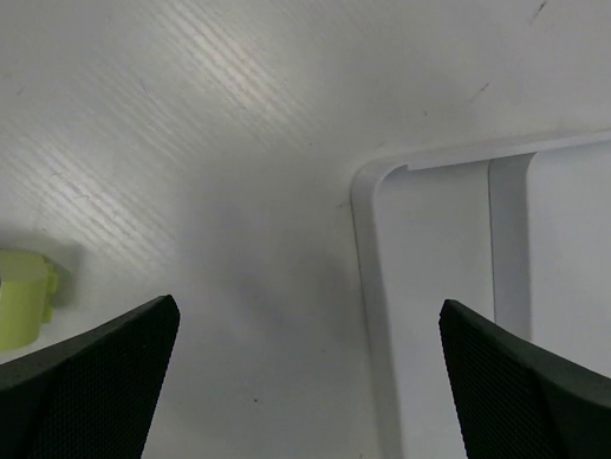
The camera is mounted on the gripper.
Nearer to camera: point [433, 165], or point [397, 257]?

point [433, 165]

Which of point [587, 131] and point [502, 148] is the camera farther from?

point [587, 131]

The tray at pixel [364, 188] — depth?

0.240m

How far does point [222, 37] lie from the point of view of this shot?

0.238m

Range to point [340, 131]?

0.255m

